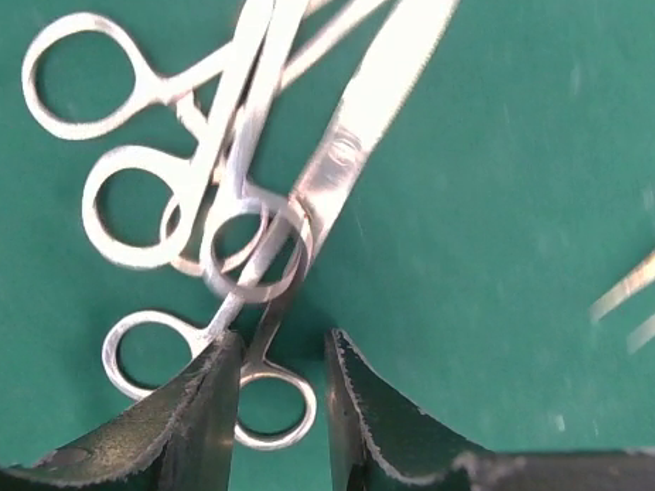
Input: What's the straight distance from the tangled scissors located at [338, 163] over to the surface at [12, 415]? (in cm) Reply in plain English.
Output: roughly 11.9 cm
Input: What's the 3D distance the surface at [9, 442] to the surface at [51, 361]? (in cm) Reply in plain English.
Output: Somewhere around 3.2 cm.
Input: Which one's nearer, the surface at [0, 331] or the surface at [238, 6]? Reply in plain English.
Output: The surface at [238, 6].
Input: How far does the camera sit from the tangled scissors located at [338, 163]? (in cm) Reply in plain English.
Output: 13.5 cm.
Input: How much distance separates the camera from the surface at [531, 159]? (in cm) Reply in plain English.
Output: It's 13.6 cm away.
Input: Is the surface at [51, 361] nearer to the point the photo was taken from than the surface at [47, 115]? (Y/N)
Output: N
